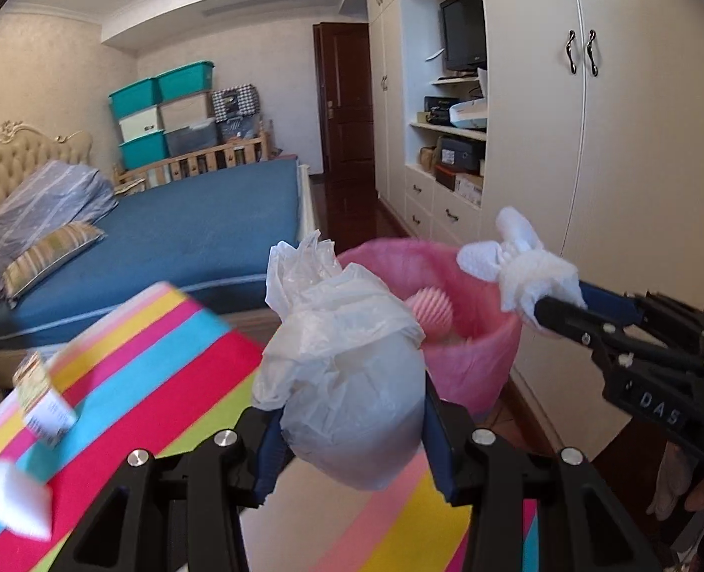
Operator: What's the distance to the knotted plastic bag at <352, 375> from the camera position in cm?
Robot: 8.4
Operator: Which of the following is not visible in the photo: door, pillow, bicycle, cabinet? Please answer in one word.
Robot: Bicycle
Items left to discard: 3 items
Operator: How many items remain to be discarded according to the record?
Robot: According to the record, 3 items remain to be discarded.
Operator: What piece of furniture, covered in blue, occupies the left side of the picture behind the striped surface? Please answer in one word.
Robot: Bed
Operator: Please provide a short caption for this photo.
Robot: Gripper holding a white plastic bag in a bedroom
